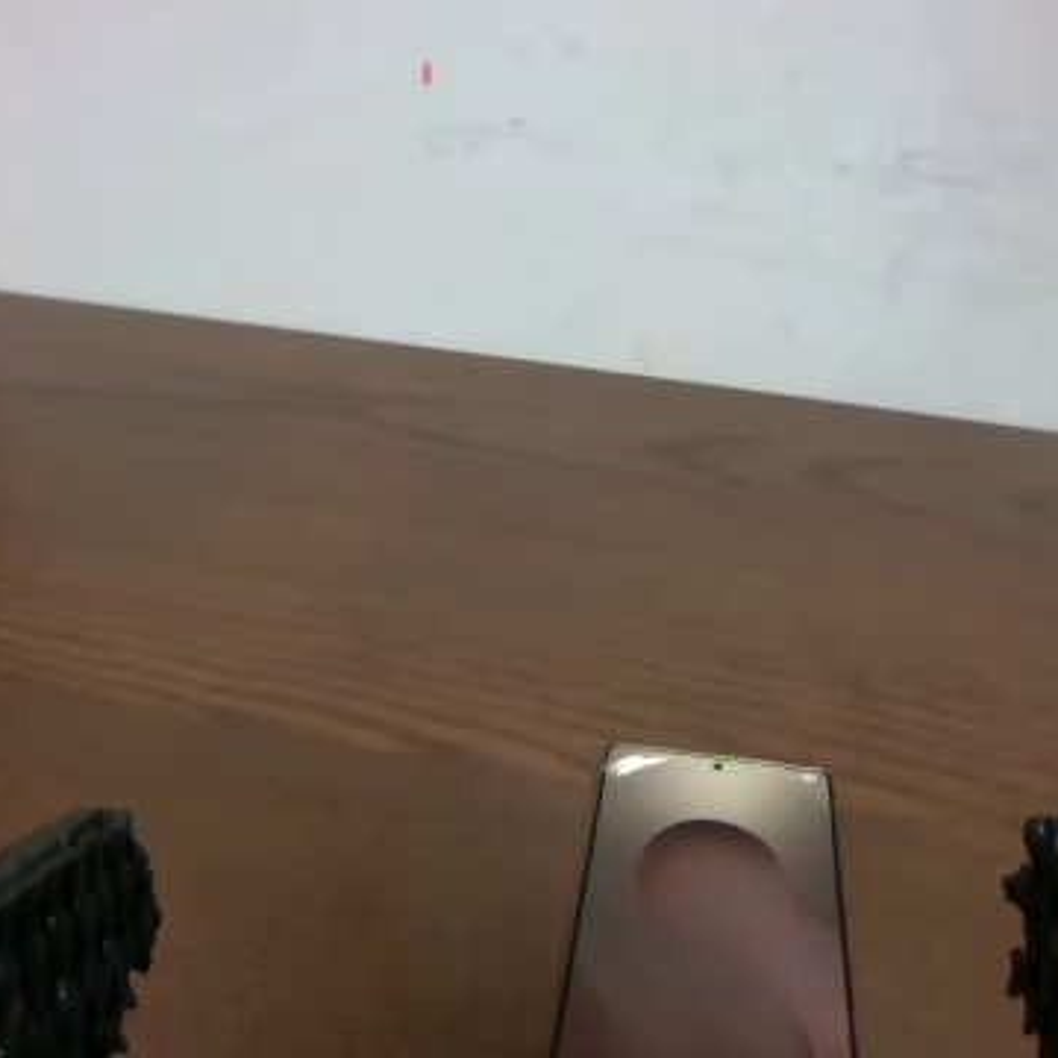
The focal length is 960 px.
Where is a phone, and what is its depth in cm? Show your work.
Location: (709, 974)
Opposite edges: (580, 902), (839, 902)
Size in the image = 839 - 580 = 259 px
True size ≈ 7.7 cm
Depth = focal length * true size / size in the image = 960 * 7.7 / 259 = 28.5 cm
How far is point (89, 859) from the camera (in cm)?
8.5
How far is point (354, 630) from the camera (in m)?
0.38
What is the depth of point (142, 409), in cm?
51.9
